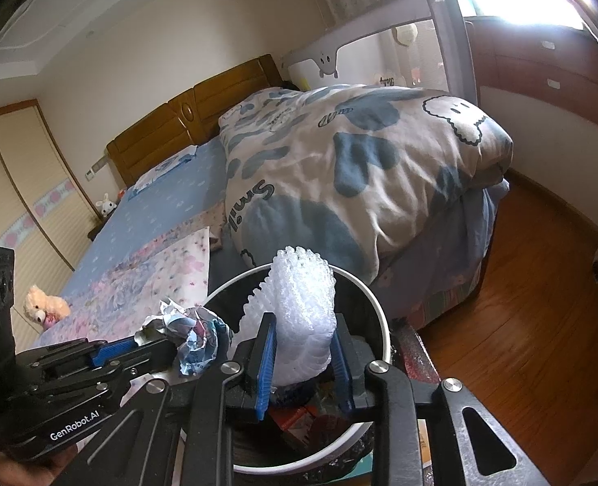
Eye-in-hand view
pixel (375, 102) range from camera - 18.0 inches.
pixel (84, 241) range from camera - 71.6 inches.
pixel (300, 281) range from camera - 4.6 inches.
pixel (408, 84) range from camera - 26.6 inches.
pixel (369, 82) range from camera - 33.6 inches.
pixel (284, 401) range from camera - 8.4 inches.
